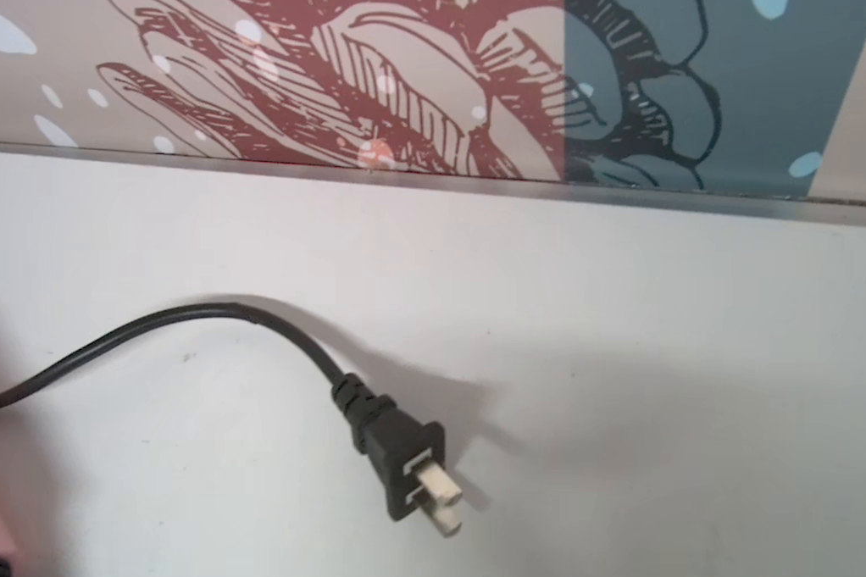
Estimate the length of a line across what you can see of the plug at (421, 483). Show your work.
True span ~ 4.1 cm
Edges: (377, 395), (448, 535)
Span in pixels = sqrt((448 - 377)**2 + (535 - 395)**2) = 157 px
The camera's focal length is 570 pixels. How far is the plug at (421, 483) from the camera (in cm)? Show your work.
Distance = focal length * true span / span in pixels = 570 * 4.1 / 157 = 14.9 cm
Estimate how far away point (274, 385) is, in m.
0.194
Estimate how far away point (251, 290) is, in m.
0.215
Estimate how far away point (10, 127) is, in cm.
32.0
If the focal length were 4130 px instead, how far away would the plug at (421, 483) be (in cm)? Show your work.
Distance = focal length * true span / span in pixels = 4130 * 4.1 / 157 = 107.9 cm
